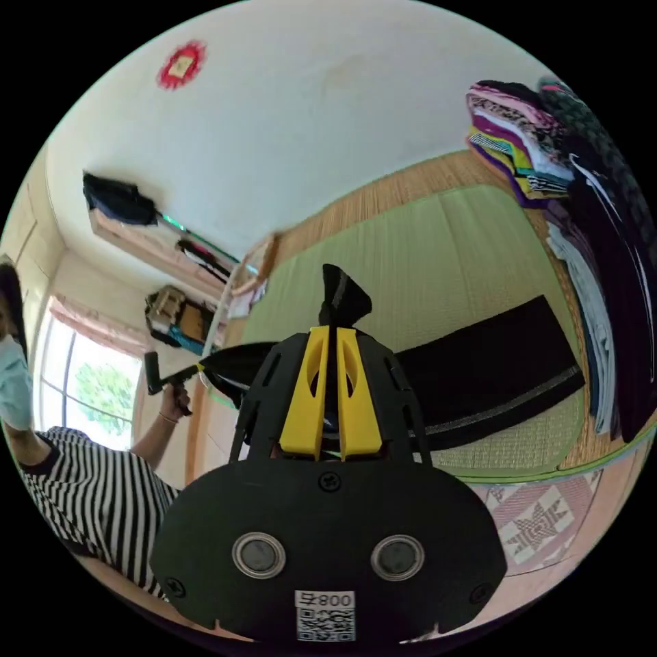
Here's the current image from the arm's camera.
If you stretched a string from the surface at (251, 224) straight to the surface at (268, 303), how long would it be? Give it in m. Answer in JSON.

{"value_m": 0.595}

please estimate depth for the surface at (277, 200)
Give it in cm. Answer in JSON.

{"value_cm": 86.0}

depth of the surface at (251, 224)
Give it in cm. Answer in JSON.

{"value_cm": 103.4}

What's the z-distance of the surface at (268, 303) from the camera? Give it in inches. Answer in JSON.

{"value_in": 34.9}

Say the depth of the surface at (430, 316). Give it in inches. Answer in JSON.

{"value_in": 15.3}

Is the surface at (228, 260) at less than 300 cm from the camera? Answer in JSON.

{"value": true}

